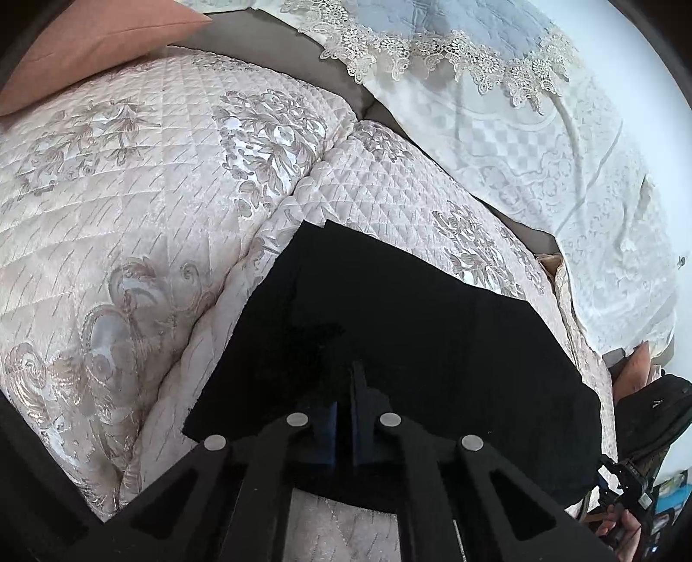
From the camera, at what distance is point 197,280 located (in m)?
0.140

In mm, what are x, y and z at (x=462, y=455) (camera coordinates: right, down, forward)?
(35, 46, 61)

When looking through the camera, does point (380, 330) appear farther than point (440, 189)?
No

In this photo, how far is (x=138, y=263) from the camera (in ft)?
0.357

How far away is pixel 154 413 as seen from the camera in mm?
98

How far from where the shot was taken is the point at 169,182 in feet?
0.454

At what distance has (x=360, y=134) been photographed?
360 millimetres

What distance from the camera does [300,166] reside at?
249 millimetres

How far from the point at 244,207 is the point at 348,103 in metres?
0.394

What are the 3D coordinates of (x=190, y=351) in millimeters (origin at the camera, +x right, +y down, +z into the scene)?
(-78, 28, 121)

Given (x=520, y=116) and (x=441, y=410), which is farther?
(x=520, y=116)

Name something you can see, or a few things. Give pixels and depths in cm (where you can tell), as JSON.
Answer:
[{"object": "salmon pillow", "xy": [87, 39]}, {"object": "dark bag", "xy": [649, 410]}, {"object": "white lace cloth", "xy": [540, 129]}, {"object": "quilted cover", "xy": [129, 207], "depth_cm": 11.3}]

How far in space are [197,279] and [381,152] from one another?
0.313 meters

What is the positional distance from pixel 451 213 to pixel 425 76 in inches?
11.08

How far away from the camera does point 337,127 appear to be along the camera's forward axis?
34.1 centimetres

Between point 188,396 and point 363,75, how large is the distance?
524mm

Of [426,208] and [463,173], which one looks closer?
[426,208]

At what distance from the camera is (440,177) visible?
40.2 cm
